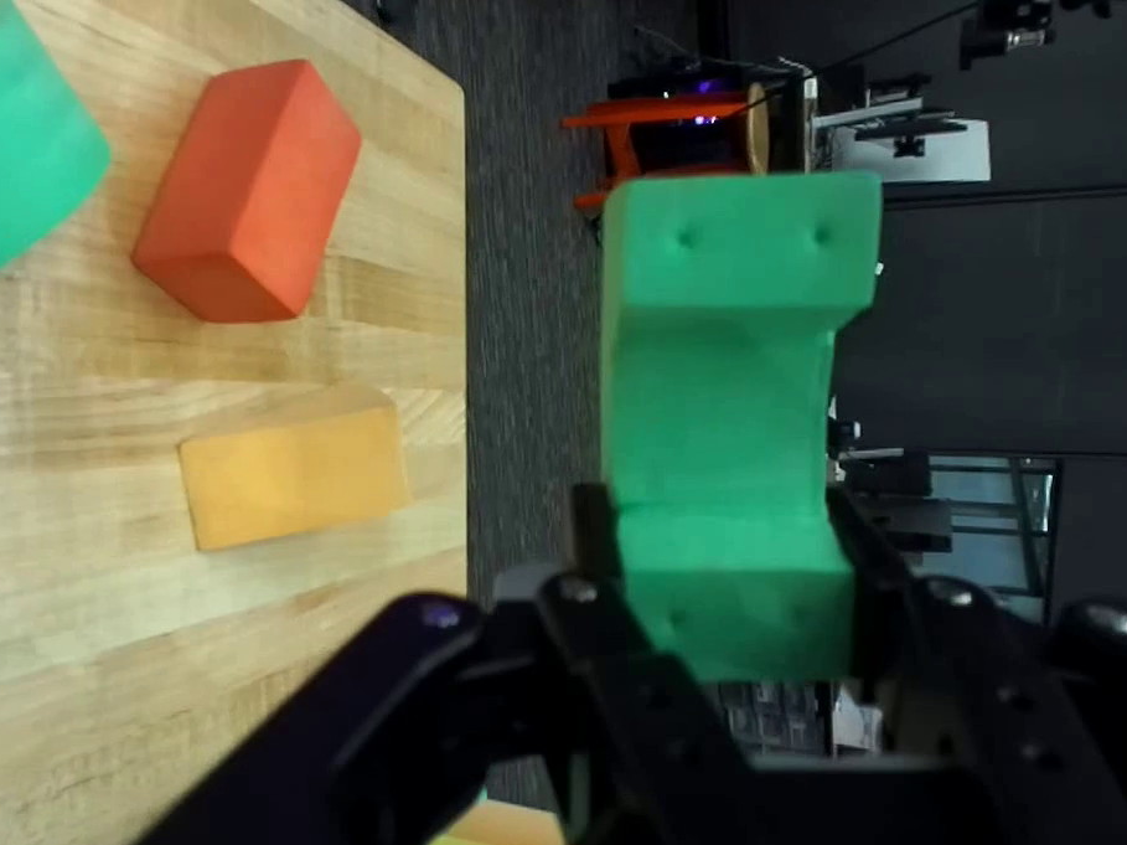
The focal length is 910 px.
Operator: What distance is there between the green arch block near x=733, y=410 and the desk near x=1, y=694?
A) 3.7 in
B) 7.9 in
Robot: B
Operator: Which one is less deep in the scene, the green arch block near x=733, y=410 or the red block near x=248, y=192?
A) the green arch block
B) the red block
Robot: A
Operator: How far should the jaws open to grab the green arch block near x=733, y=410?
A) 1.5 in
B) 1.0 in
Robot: A
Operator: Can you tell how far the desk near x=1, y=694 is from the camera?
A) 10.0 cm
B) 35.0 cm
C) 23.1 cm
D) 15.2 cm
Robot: C
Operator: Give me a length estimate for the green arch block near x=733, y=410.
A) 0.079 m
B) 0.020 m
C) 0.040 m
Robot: A
